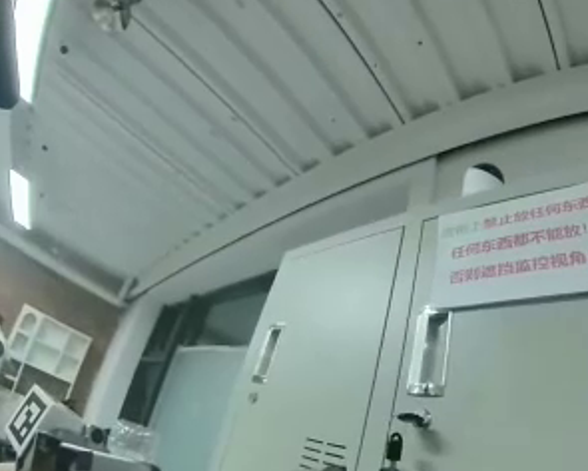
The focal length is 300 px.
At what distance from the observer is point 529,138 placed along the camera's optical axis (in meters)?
0.993

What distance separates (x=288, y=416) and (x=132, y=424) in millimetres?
1457

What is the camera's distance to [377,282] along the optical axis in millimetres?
405

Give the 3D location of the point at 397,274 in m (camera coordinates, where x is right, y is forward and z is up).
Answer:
(0.137, 0.386, -0.049)

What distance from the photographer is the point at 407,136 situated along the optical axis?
1378 mm

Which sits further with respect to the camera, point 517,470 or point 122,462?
point 122,462

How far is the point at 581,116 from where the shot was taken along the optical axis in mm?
865

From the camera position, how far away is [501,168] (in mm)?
998

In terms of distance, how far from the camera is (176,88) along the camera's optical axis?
1.744 metres

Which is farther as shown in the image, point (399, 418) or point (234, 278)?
point (234, 278)

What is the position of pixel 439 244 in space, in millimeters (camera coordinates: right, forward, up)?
(187, 366, -5)

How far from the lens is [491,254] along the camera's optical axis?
299 mm

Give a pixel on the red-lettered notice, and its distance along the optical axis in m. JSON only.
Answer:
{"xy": [531, 242], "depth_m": 0.271}

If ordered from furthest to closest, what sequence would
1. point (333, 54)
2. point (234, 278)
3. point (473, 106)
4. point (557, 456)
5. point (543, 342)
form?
point (234, 278)
point (333, 54)
point (473, 106)
point (543, 342)
point (557, 456)

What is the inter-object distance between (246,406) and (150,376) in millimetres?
3270

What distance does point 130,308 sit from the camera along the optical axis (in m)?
4.237

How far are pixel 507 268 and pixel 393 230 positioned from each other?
0.199 meters

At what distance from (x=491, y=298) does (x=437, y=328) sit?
0.068m
